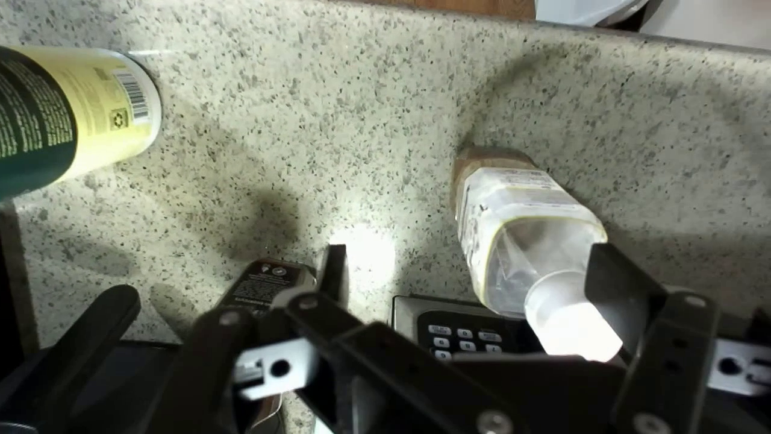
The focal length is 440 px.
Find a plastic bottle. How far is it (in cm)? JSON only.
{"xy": [79, 94], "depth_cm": 26.2}
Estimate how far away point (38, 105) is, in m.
0.231
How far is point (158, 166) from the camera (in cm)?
37.0
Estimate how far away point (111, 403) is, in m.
0.341
